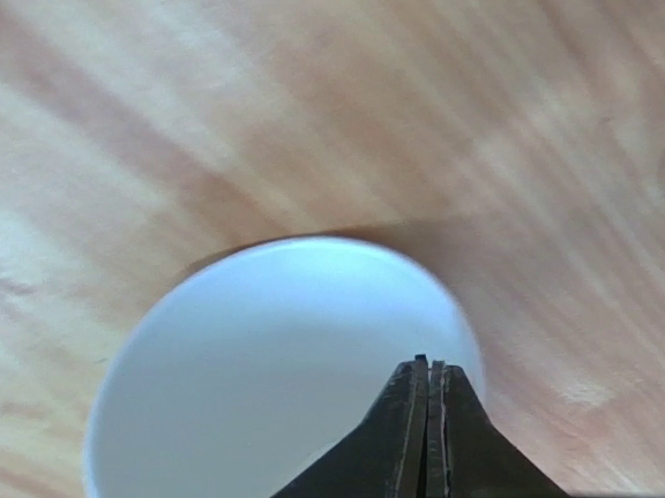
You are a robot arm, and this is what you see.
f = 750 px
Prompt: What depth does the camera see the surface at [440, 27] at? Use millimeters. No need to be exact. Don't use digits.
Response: one hundred fifty-five millimetres

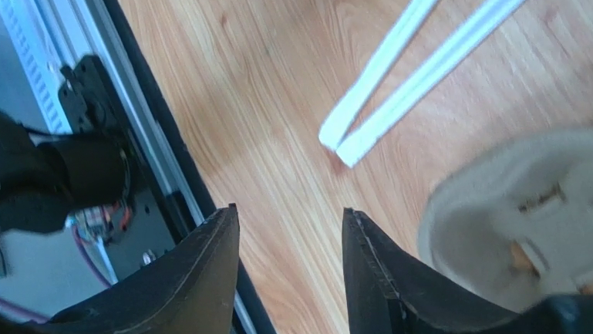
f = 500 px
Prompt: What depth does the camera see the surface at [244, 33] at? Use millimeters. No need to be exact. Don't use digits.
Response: three hundred forty millimetres

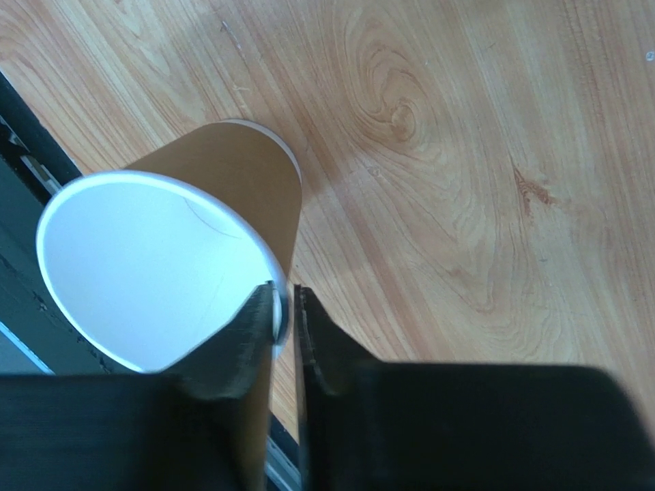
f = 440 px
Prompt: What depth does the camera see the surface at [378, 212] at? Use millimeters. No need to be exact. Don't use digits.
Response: two hundred sixteen millimetres

